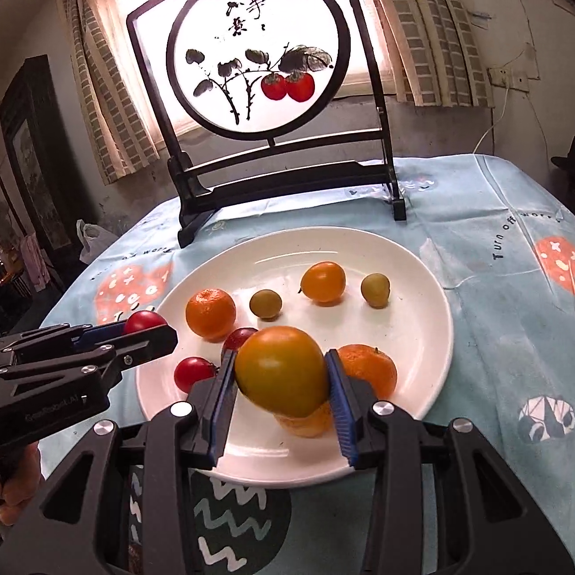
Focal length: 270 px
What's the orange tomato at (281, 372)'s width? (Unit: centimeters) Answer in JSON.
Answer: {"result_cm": 3.8}
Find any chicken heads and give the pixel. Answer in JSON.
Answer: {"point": null}
